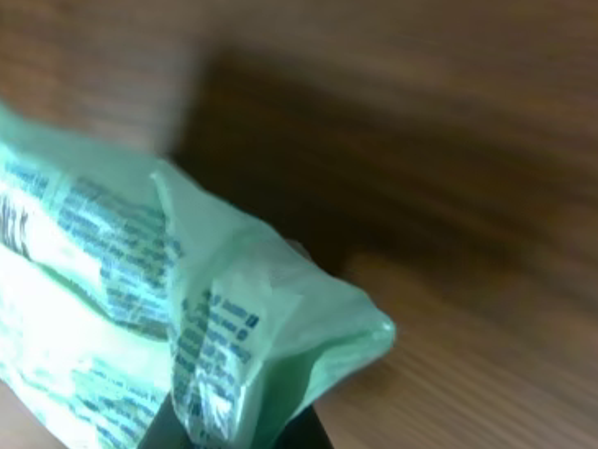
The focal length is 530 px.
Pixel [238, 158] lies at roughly 12.9 centimetres from the camera.
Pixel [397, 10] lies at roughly 10.6 centimetres from the camera.
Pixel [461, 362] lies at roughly 11.2 centimetres from the camera.
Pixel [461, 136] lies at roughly 10.4 centimetres from the camera.
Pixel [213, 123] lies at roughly 13.1 centimetres from the camera.
